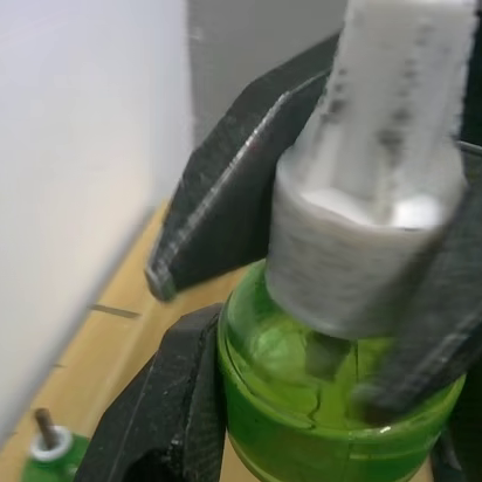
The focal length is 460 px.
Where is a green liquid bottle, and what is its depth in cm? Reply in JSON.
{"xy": [298, 433], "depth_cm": 6.4}
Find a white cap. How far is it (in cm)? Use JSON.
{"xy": [369, 187], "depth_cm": 5.4}
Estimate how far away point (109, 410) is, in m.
0.063
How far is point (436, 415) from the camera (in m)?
0.068
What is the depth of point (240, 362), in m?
0.068
